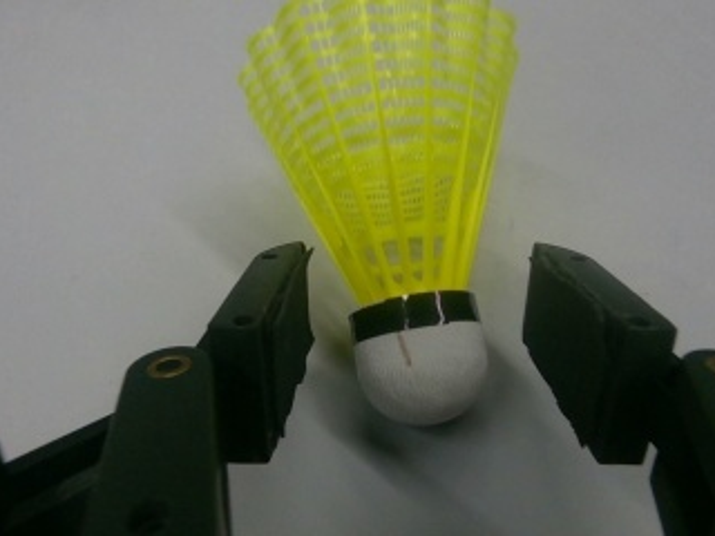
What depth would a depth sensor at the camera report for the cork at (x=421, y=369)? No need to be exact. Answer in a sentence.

Judging by eye, the cork at (x=421, y=369) is 9 cm from the camera.

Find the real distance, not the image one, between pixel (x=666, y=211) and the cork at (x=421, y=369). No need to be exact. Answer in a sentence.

The cork at (x=421, y=369) lies at a distance from pixel (x=666, y=211) of about 10 cm.

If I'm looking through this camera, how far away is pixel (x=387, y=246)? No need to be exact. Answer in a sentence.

The depth of pixel (x=387, y=246) is 9 cm.

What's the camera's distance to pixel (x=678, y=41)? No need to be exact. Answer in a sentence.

The range from the camera to pixel (x=678, y=41) is 17 cm.

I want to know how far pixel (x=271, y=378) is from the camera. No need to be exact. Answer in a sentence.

The camera's distance to pixel (x=271, y=378) comes out to 7 cm.

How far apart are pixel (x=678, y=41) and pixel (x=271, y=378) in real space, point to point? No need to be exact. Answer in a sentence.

The Euclidean distance from pixel (x=678, y=41) to pixel (x=271, y=378) measures 19 cm.

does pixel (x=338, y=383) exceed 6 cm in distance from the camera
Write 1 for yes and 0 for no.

1

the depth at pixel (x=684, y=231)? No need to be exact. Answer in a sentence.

From where the picture was taken, pixel (x=684, y=231) is about 13 cm away.

